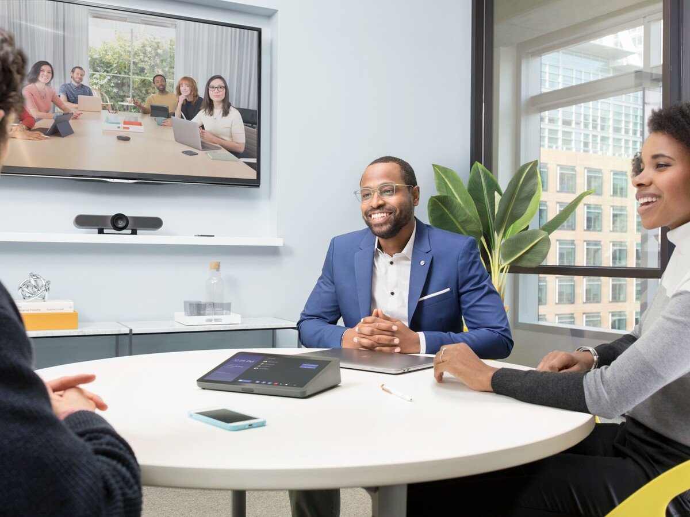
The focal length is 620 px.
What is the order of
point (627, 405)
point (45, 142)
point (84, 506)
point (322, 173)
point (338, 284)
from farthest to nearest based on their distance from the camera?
point (322, 173) > point (45, 142) > point (338, 284) > point (627, 405) > point (84, 506)

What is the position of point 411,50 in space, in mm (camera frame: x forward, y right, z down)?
(4598, 493, -1548)

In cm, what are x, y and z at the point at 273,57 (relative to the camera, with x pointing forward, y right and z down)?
(419, -48, -136)

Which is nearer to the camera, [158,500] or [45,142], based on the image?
[158,500]

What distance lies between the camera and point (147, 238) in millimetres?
3641

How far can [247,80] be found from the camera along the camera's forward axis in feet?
13.1

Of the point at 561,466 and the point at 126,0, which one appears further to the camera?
the point at 126,0

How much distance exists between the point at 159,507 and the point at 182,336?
1376 millimetres

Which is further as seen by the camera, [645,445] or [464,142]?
[464,142]

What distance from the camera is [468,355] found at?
140 centimetres

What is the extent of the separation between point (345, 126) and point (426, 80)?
815 mm

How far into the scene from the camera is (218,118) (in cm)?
392

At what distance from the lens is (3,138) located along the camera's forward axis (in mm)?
763

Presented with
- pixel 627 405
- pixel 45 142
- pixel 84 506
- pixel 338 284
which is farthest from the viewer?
pixel 45 142

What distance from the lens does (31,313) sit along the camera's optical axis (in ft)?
10.1

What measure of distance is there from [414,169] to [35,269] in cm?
261

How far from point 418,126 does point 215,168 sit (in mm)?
1581

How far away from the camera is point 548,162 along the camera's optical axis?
4.32 m

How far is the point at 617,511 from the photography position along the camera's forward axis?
3.45 feet

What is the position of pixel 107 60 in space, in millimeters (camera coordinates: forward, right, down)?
(3623, -1388, -1159)

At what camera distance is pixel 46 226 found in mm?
3555

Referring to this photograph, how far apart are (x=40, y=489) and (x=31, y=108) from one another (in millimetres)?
3295

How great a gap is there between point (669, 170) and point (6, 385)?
4.82 feet
